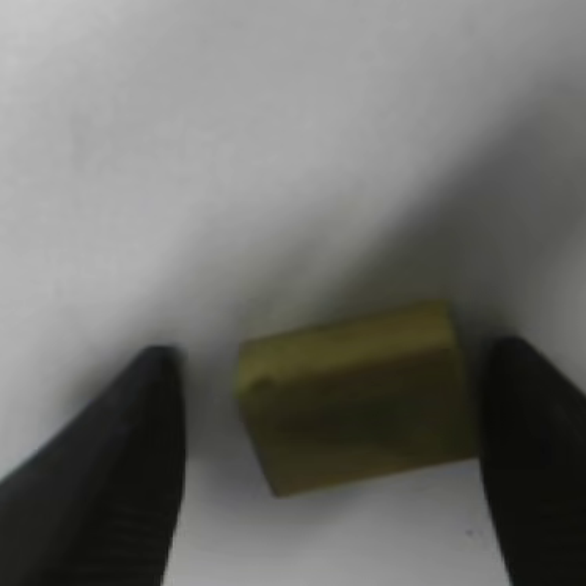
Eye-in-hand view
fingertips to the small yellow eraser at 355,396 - 0.015 metres
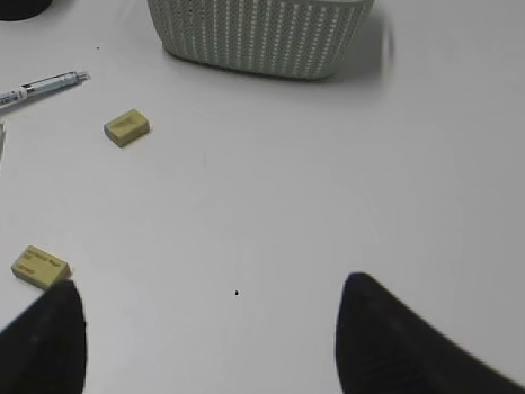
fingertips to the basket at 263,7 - 0.375 metres
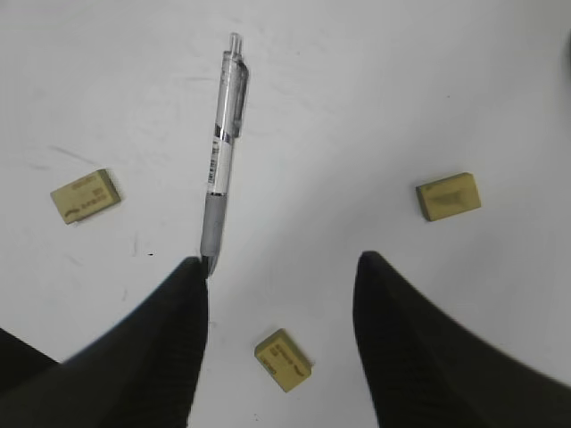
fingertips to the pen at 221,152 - 0.156 metres
